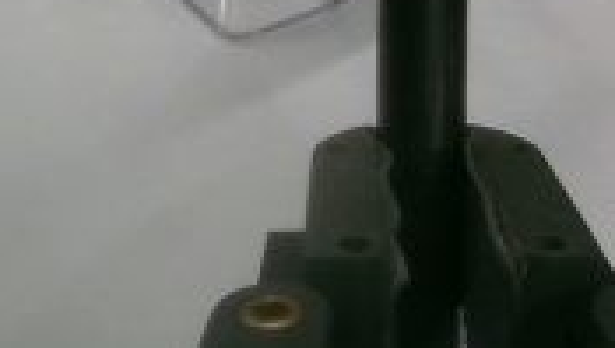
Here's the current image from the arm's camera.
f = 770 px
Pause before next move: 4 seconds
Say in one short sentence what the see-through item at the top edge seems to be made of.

It seems to be made of plastic.

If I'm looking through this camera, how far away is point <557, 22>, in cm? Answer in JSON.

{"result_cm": 26.7}

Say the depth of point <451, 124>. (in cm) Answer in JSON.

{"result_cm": 8.5}

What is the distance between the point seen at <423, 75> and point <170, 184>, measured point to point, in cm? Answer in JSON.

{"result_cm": 12.1}

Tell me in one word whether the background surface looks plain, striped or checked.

Plain

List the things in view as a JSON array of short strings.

["dark gripper jaws", "dark upright rod", "corner of a clear object", "pale surface"]

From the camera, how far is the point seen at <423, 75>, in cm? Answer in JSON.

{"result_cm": 8.2}

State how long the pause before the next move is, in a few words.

4 seconds

